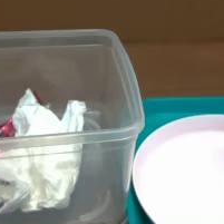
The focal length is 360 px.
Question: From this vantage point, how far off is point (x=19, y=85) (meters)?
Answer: 0.394 m.

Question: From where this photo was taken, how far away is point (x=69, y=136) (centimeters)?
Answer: 22.9 cm.

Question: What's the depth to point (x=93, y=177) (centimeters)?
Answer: 26.5 cm.

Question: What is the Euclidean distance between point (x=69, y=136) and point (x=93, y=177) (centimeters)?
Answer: 5.0 cm.

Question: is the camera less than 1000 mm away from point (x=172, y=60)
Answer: Yes.

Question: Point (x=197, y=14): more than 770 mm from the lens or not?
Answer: No.

